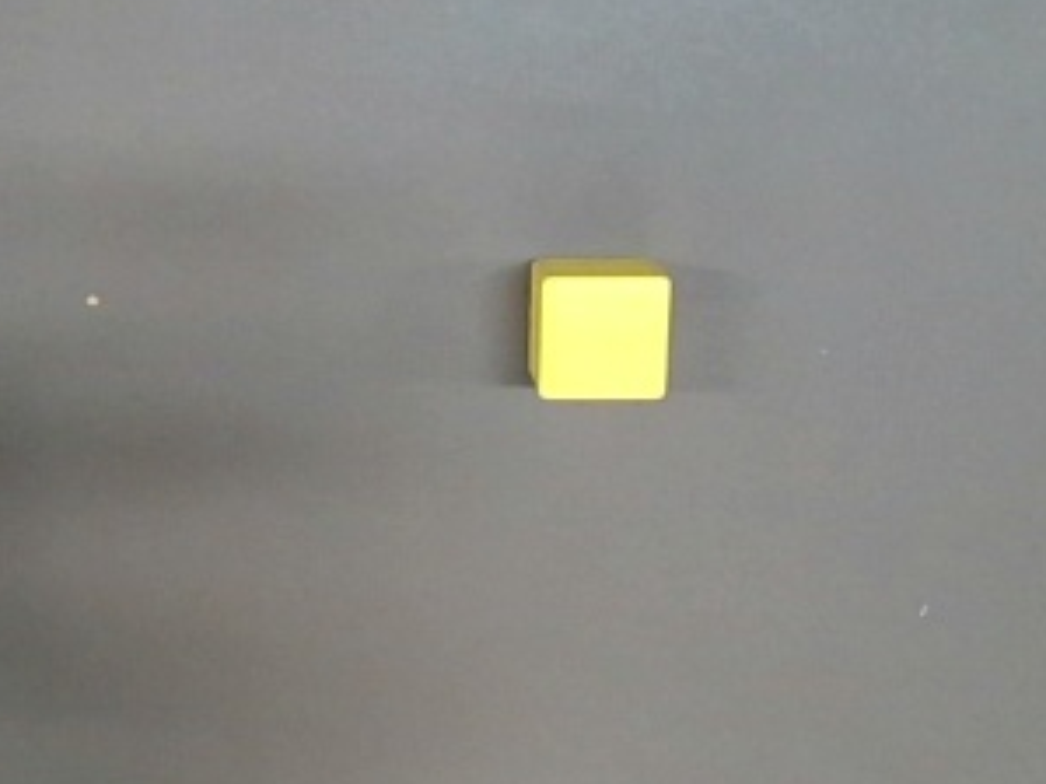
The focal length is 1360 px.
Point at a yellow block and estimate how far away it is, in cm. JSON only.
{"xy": [599, 334], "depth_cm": 52.9}
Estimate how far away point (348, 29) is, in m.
0.55
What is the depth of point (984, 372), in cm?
57.1
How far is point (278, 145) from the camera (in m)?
0.56
